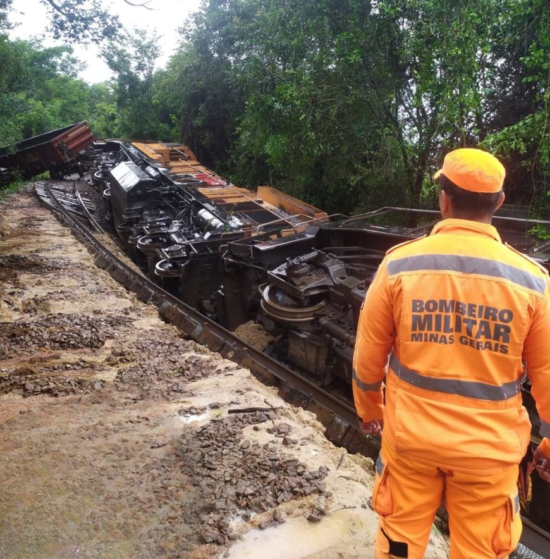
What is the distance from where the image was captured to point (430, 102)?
28.5 feet

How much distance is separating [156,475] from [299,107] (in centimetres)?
838

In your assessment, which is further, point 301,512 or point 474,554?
point 301,512

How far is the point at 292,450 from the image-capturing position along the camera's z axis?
2.90m

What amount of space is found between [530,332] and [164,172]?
463 inches

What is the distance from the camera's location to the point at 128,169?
12.5m

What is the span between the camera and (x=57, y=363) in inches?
162

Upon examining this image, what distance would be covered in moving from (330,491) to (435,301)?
148cm

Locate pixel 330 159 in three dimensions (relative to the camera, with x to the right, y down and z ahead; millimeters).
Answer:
(1300, -2797, 10766)

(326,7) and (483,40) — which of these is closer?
(483,40)

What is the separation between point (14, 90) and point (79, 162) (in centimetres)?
345

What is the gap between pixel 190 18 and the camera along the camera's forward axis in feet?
58.4

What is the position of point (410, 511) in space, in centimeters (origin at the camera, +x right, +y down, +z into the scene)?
(50, 85, 171)

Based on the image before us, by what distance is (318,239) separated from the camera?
609 centimetres

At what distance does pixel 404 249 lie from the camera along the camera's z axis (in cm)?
173

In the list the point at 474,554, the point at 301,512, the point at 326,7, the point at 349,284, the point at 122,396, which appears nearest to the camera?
the point at 474,554

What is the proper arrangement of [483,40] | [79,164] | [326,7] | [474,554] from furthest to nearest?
[79,164] → [326,7] → [483,40] → [474,554]

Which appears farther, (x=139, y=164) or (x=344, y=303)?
(x=139, y=164)

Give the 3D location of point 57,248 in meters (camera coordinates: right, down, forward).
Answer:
(-3.85, -0.55, 8.20)

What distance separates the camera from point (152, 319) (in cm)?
559

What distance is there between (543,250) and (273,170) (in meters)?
11.9

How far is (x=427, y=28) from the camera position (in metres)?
7.68

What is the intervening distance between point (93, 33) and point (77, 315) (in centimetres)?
439
